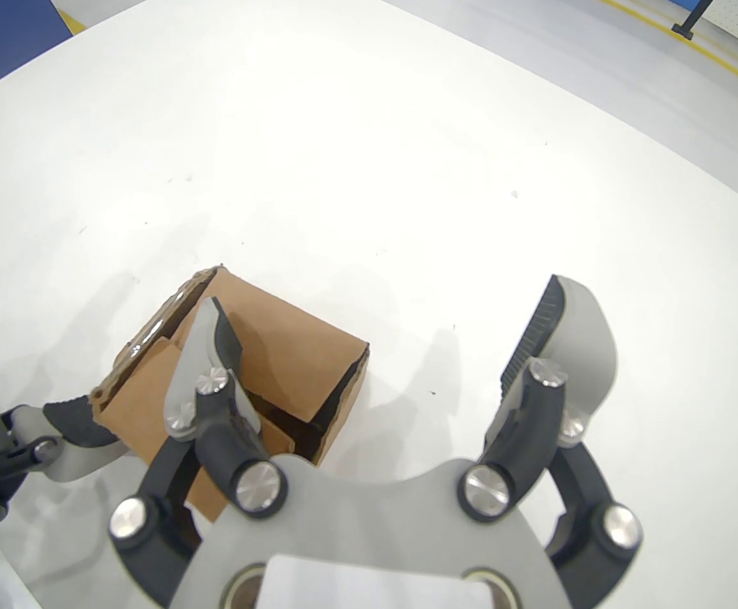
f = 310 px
How far does the camera sit from point (526, 192)? I need it in cm. Answer in JSON.
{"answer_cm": 26.6}

Estimate the camera's range to point (490, 194). I need it in cm. Answer in JSON.
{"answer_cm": 26.2}

In terms of distance from the camera, by what margin does point (233, 28) exceed point (326, 386)? I need it in cm. Answer in JSON.
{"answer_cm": 20.0}

How much distance separates the camera from point (448, 132)? I need it in cm. Answer in JSON.
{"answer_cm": 28.6}

the depth at point (426, 2)? I need it in cm. Answer in JSON.
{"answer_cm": 156.1}

Along the viewing direction, how far away is point (664, 118)? I need it in cm. Answer in JSON.
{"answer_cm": 133.3}

